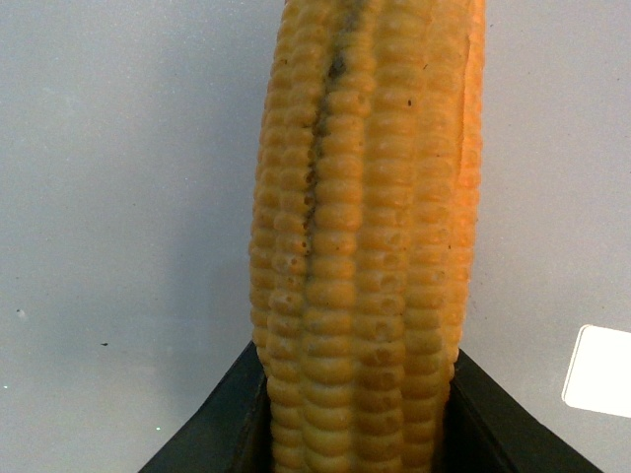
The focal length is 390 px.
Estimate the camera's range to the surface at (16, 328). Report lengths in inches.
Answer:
4.6
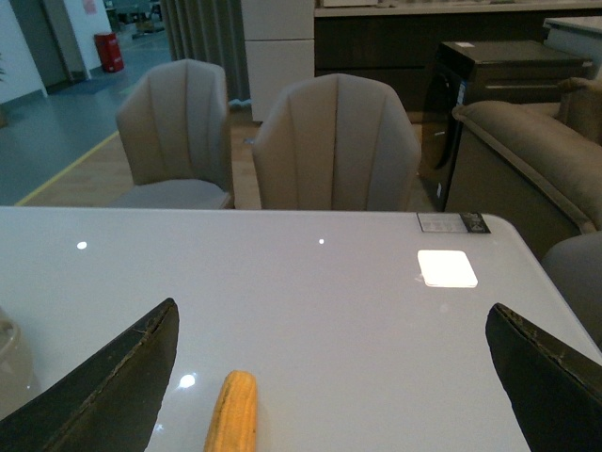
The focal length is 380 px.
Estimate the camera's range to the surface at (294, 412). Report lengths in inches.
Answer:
16.9
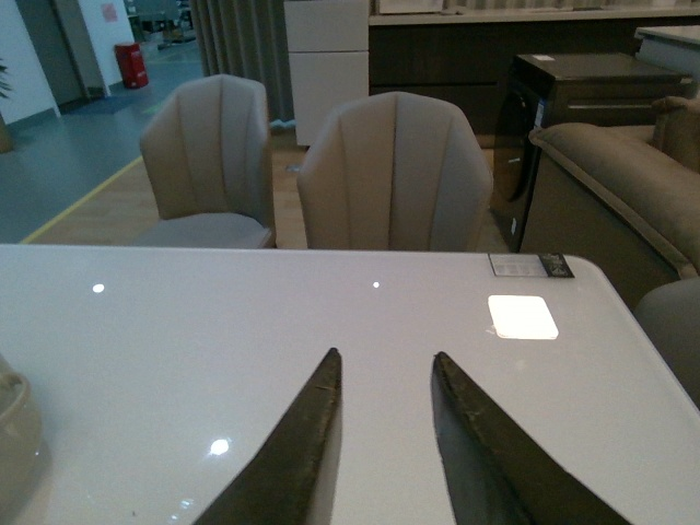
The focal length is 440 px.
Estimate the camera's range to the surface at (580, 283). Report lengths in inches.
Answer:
29.0
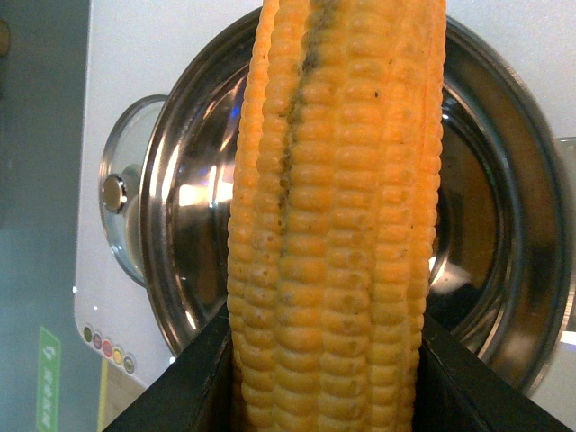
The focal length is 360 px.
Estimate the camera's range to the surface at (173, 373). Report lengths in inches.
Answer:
2.6
